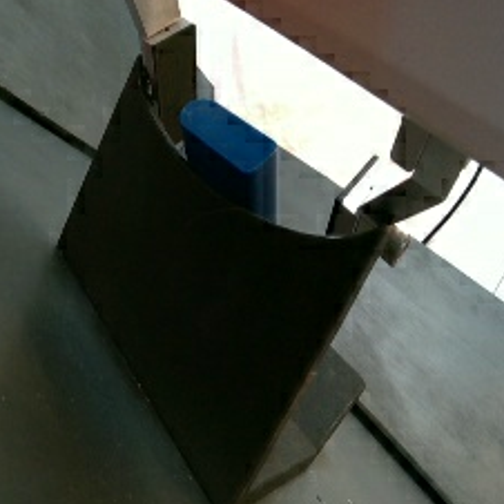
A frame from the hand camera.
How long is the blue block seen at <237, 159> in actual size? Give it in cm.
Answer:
3.8 cm or so.
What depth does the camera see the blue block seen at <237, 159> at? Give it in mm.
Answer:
Looks like 112 mm.
